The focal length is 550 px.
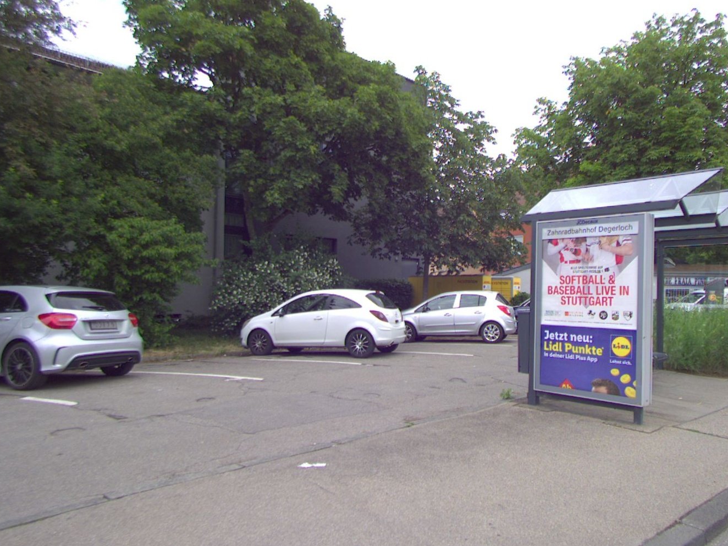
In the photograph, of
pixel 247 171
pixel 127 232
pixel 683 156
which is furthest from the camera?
pixel 683 156

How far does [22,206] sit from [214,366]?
14.3 feet

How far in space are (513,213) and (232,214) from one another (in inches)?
430

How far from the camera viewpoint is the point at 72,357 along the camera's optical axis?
7602mm

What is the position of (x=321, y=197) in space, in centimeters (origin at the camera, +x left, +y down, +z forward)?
(153, -269, 2041)

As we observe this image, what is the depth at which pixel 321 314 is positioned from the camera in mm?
11929

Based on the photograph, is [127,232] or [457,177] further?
[457,177]

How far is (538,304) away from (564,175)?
30245 millimetres

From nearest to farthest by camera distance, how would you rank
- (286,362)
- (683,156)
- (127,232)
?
1. (286,362)
2. (127,232)
3. (683,156)

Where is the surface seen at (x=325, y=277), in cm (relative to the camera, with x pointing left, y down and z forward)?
(109, 12, 1564)

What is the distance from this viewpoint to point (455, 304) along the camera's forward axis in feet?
50.5

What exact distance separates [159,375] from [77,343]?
1600mm

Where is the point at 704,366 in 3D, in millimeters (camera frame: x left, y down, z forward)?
(-6140, 1614, 9501)

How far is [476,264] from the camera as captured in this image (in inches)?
737

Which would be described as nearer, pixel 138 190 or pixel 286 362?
pixel 286 362

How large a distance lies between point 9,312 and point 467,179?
14.5 metres

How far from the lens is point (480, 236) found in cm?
1893

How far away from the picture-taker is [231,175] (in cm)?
1482

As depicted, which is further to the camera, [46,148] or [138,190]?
[138,190]

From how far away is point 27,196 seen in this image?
9950 mm

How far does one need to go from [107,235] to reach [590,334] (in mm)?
9705

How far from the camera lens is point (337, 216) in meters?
20.9

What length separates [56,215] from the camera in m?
10.9
